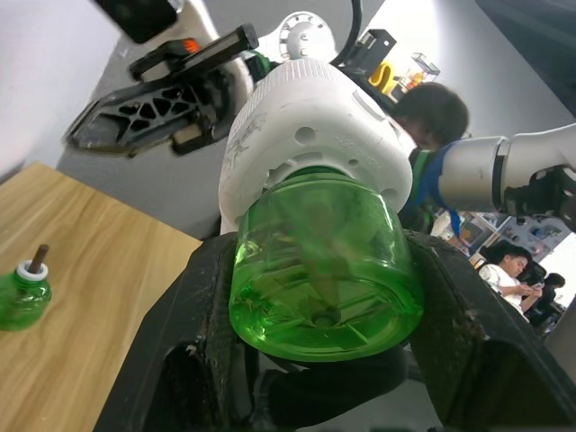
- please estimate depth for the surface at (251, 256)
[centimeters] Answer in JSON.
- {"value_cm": 7.6}
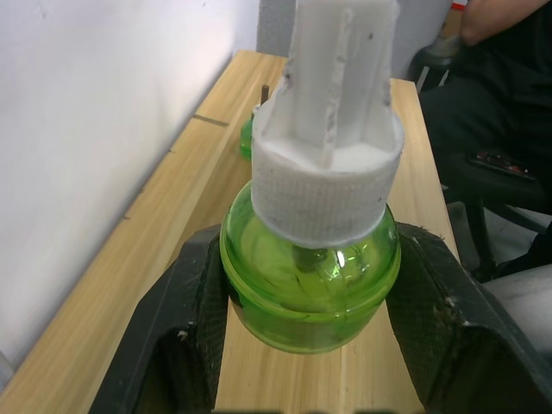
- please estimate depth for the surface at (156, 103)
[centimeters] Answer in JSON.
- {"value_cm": 31.9}
